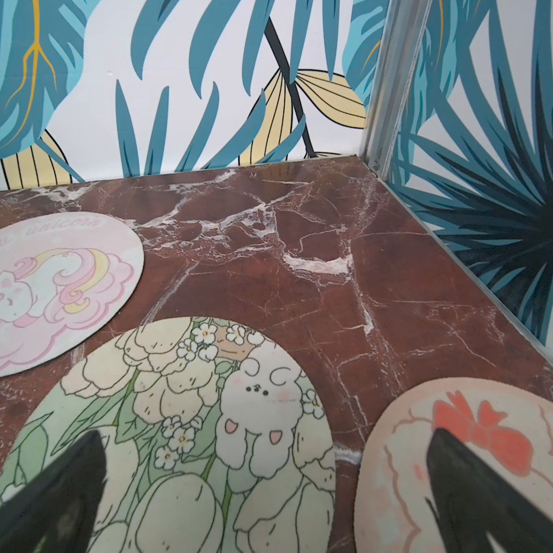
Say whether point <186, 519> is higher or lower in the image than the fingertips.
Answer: lower
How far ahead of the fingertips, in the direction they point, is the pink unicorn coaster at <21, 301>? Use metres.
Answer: 0.156m
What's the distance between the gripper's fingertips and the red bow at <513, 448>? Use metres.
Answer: 0.181m
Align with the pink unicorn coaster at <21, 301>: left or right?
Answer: left
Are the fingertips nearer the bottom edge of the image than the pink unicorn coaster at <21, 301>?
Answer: yes
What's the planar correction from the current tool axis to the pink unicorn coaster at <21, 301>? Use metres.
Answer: 0.198m to the left and 0.056m down
